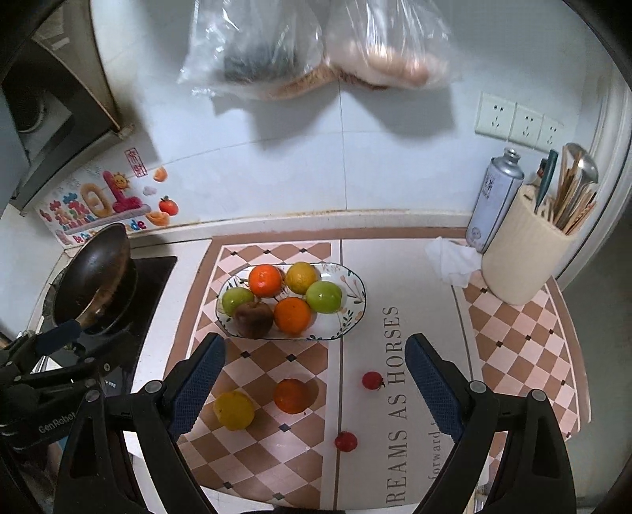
<question>I want to know how far the surface at column 200, row 98 is from the camera. Tell me briefly.</question>
<answer>That's 324 mm.</answer>
<question>Would the surface at column 369, row 390 be more than 100 mm from the camera in this shot? Return a boolean.</question>
<answer>true</answer>
<question>Seen from the camera, which is farther off, the surface at column 453, row 341 or the surface at column 412, row 161? Tell me briefly.</question>
<answer>It's the surface at column 412, row 161.</answer>
<question>The surface at column 523, row 297 and the surface at column 453, row 341: distance? Tell me briefly.</question>
<answer>~188 mm</answer>
<question>The surface at column 523, row 297 — depth? Tell me briefly.</question>
<answer>352 mm from the camera.</answer>
